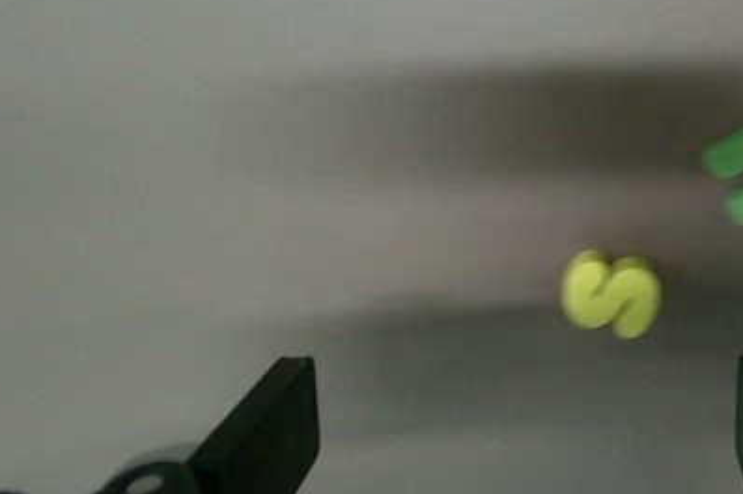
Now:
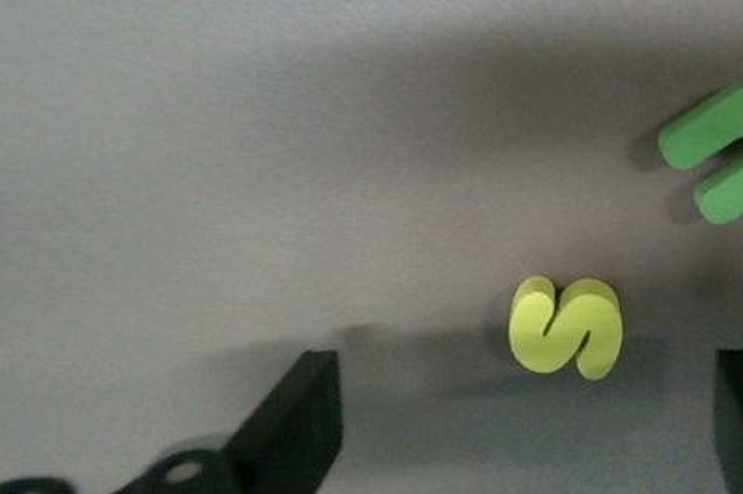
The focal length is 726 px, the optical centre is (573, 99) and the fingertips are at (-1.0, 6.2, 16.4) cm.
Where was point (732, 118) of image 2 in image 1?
out of view
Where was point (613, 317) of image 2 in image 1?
[653, 288]
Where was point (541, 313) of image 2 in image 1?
[591, 279]
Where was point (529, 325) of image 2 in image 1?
[579, 288]
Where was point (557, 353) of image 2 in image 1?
[601, 313]
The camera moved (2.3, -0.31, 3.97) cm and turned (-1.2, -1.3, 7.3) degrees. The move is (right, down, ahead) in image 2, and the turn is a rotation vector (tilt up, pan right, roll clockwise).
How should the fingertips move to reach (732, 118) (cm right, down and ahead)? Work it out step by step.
In image 1: out of view, so can't triangulate
Depth by eye ≈ 14.8 cm
Right of the camera = (x − centre x) × depth / focal length = (732 − 573) × 14.8 / 726 = 3.2 cm
Down from the camera = (y − centre y) × depth / focal length = (118 − 99) × 14.8 / 726 = 0.4 cm
Offset = (right, down, depth) − fingertips = (3.2, 0.4, 14.8) − (-1.0, 6.2, 16.4) = (4.2, -5.8, -1.6) cm
Between the fingers? no
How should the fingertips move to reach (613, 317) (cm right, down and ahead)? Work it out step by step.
In image 1: (653, 288)
Lens distortion: small
Without the rotation = (653, 288) rotated by (1.2, 1.3, -7.3) degrees = (692, 260)
Disparity in x = 692 − 613 = 79 px
Pixels from centre = 692 − 573 = 119 px
Depth = (focal length × move right − pixels from centre × move ahead) / disparity = (726 × 2.3 − 119 × 3.97) / 79 = (1669.8 − 472.43) / 79 = 1197.37 / 79 = 15.2 cm
Right of the camera = (x − centre x) × depth / focal length = (613 − 573) × 15.2 / 726 = 0.8 cm
Down from the camera = (y − centre y) × depth / focal length = (317 − 99) × 15.2 / 726 = 4.6 cm
Offset = (right, down, depth) − fingertips = (0.8, 4.6, 15.2) − (-1.0, 6.2, 16.4) = (1.8, -1.6, -1.2) cm
Between the fingers? maybe
